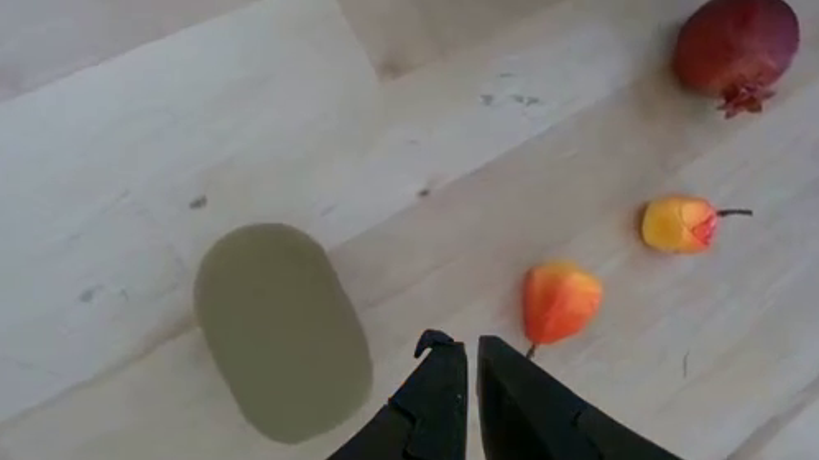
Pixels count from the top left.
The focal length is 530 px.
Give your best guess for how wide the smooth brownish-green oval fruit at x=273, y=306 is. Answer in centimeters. About 4.3 centimeters
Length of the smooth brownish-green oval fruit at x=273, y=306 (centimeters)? About 6.7 centimeters
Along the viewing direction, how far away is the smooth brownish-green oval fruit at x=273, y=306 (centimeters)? About 15.2 centimeters
